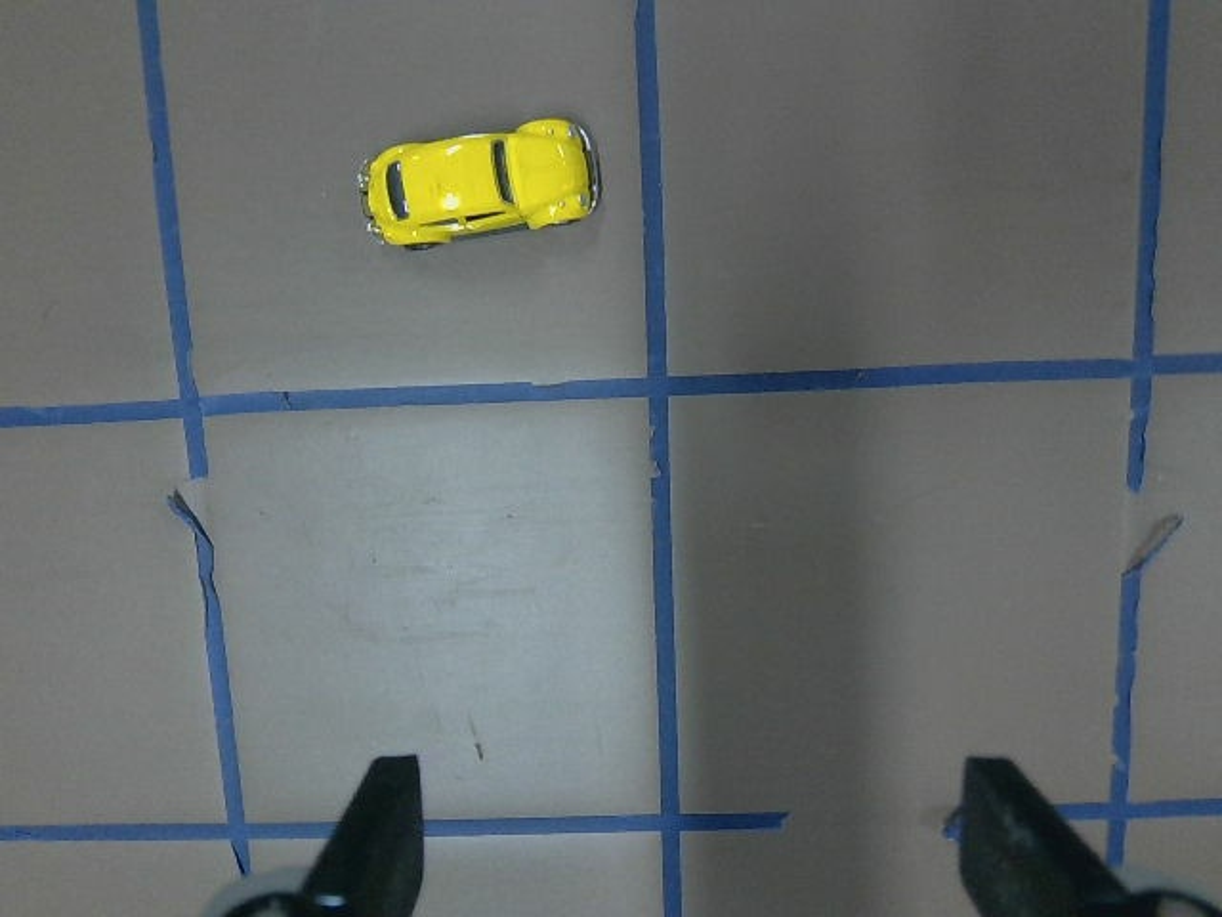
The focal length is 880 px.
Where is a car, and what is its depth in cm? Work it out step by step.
Position in the image: (434, 191)
Opposite edges: (363, 205), (596, 164)
Span in pixels = sqrt((596 - 363)^2 + (205 - 164)^2) = 237 px
Actual span: about 11.2 cm
Depth = focal length * actual span / span in pixels = 880 * 11.2 / 237 = 41.6 cm
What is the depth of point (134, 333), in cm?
44.5
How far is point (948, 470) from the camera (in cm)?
44.5
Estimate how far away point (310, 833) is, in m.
0.487
